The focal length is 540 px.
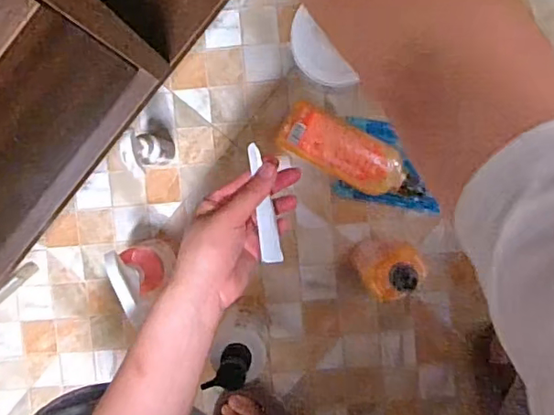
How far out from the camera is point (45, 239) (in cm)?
78.3

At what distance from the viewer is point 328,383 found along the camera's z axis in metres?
0.798

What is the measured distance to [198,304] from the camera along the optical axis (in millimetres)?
427

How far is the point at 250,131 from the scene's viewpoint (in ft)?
2.537

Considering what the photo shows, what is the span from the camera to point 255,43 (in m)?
0.759

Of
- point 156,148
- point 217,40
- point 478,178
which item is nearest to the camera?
point 478,178

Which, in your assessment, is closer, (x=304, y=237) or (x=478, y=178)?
(x=478, y=178)

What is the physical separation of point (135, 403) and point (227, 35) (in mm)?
528

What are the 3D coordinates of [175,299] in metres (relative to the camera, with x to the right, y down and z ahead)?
(-0.080, 0.072, 0.421)

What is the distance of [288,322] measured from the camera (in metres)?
0.798

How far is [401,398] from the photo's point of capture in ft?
2.549

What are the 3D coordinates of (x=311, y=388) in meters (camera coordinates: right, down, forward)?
(0.051, 0.269, 0.798)

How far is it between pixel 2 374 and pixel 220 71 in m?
0.561

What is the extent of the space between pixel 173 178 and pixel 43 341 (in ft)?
1.052

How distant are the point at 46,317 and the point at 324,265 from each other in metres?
0.426

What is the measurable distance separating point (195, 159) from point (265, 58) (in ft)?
0.571

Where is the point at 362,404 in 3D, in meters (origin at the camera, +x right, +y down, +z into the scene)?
(0.125, 0.289, 0.792)

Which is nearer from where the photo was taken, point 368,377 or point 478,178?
point 478,178

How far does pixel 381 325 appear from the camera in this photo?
0.782 meters

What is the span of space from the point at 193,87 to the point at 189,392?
466mm

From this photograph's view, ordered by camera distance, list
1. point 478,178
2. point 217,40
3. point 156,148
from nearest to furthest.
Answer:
point 478,178, point 156,148, point 217,40

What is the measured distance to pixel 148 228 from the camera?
791mm
